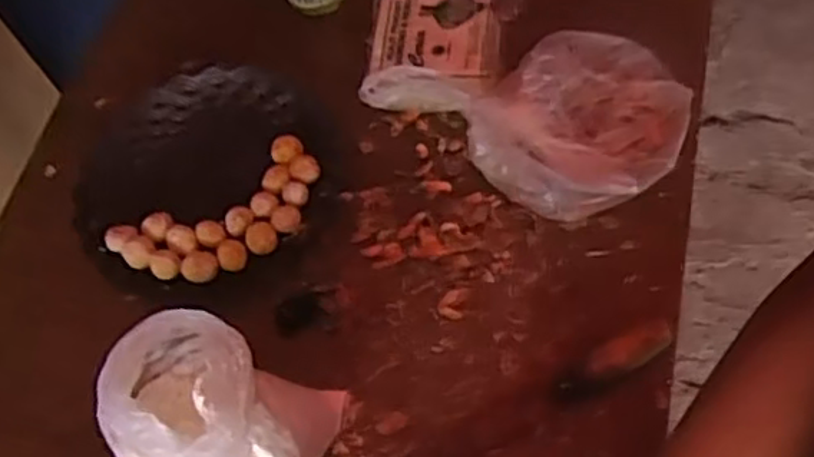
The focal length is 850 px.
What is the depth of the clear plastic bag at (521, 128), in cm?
74.9
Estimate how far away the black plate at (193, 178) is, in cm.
75.2
